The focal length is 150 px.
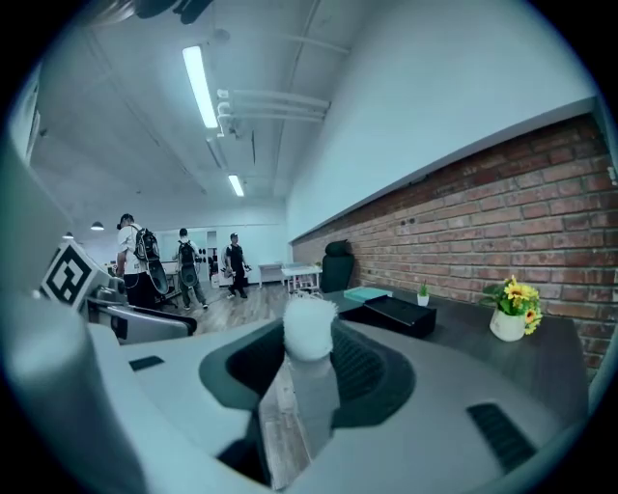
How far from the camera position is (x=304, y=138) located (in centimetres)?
242.5

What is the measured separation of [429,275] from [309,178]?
2234 mm

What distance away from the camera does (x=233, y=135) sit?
1.770 meters

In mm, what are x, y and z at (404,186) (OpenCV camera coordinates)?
(610, -404, 821)

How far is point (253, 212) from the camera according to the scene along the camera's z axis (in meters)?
4.860

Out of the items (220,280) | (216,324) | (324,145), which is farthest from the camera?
(220,280)

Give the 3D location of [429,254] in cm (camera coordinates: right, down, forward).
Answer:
(67.8, 3.6, 70.2)

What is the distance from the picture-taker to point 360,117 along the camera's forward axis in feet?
3.058

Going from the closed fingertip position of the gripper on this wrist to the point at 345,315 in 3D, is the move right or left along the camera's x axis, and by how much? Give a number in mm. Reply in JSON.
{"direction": "right", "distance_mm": 140}

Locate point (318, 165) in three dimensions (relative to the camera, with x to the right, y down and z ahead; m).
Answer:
(0.099, -1.186, 1.919)

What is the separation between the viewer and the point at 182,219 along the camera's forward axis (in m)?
4.015

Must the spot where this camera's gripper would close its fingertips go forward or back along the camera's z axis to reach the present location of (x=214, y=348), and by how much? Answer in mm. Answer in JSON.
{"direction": "back", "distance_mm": 51}

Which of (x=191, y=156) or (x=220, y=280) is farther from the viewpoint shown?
(x=220, y=280)

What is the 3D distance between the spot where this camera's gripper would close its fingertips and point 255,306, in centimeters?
321.7

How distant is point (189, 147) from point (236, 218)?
2.706 m

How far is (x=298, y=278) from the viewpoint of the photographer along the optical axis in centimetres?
221.4

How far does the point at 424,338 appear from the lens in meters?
0.352

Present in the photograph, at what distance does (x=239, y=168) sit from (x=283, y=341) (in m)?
4.018

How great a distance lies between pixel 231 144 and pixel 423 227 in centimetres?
326.0

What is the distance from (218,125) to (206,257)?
4220mm

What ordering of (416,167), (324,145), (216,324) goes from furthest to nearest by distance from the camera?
(216,324) → (324,145) → (416,167)

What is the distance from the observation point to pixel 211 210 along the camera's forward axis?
14.391 feet

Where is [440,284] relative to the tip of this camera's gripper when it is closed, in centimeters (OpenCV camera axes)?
(71.5, 14.5, 52.1)

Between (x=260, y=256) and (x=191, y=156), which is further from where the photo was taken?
(x=260, y=256)

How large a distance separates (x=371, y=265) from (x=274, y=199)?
4.748m

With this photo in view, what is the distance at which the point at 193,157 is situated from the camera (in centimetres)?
257.1
